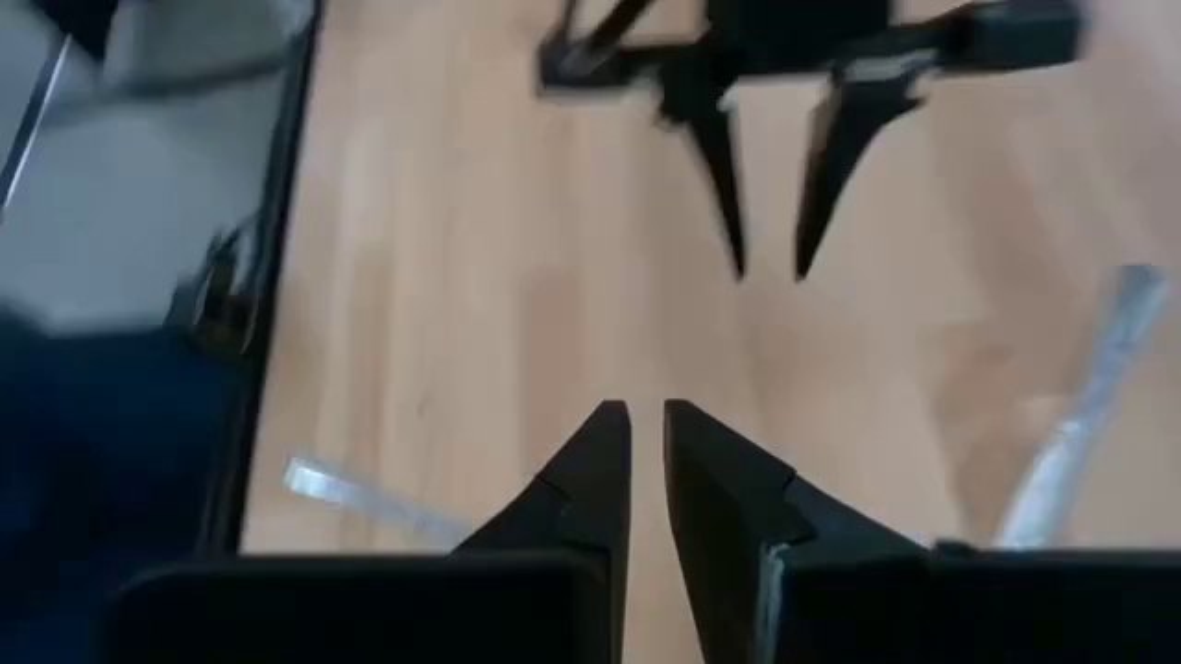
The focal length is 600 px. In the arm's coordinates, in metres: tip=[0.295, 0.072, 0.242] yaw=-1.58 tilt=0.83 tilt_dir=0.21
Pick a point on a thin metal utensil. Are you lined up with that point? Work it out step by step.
Thin metal utensil: at (1047, 487)
Where the gripper would land if lowered straight down: (712, 553)
Gap right in the picture ≈ 0.170 m
Gap up in the picture ≈ 0.029 m
Picture right, in the arm's axes = (cos(yaw), sin(yaw)) = (cos(-1.58), sin(-1.58)) = (-0.009, -1.000)
Picture up, in the arm's axes = (-sin(yaw), cos(yaw)) = (1.000, -0.009)
Move = gap right * picture right + gap up * picture up = 0.170 * (-0.009, -1.000) + 0.029 * (1.000, -0.009) = (0.027, -0.170) m
New position = tip + move = (0.295, 0.072) + (0.027, -0.170) = (0.322, -0.098) m
Length of the move = sqrt(0.027^2 + (-0.170)^2) = 0.172 m
Lined up (within 0.02 m)? 0.172 >= 0.02, so no
